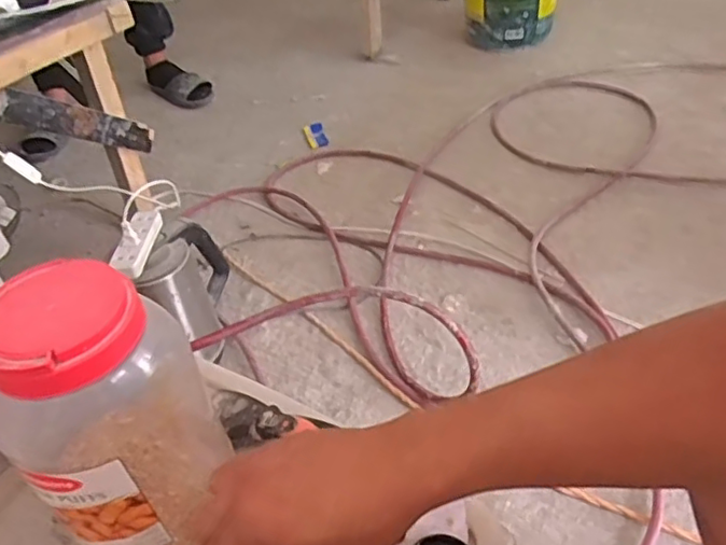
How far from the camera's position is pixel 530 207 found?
4.489 feet

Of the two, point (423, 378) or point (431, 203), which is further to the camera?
point (431, 203)

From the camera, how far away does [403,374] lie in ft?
3.35

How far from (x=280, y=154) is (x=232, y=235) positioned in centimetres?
37.1

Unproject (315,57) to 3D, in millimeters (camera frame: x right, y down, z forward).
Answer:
(-158, -708, 2135)

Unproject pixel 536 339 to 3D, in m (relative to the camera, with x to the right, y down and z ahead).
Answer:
(0.280, 0.108, 1.043)

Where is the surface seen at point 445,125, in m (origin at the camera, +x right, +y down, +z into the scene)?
(0.214, -0.382, 1.685)

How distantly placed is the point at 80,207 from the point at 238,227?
428mm

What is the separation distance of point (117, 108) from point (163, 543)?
925 mm

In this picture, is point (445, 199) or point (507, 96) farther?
point (507, 96)

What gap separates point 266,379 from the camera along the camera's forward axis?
3.496 feet

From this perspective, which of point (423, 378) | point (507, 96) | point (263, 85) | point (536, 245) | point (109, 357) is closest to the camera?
point (109, 357)

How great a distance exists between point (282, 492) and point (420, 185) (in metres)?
1.18

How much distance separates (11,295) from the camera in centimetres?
44.9

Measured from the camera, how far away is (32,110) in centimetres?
105.5

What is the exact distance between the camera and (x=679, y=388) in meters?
0.32

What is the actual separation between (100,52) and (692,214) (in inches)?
45.13

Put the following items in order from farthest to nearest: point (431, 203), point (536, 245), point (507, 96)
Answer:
point (507, 96)
point (431, 203)
point (536, 245)

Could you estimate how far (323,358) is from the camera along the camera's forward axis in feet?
3.56

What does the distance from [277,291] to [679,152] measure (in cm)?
94.7

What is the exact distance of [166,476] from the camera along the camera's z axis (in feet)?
1.87

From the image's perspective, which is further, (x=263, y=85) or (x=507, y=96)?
(x=263, y=85)

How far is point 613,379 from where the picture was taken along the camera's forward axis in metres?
0.34
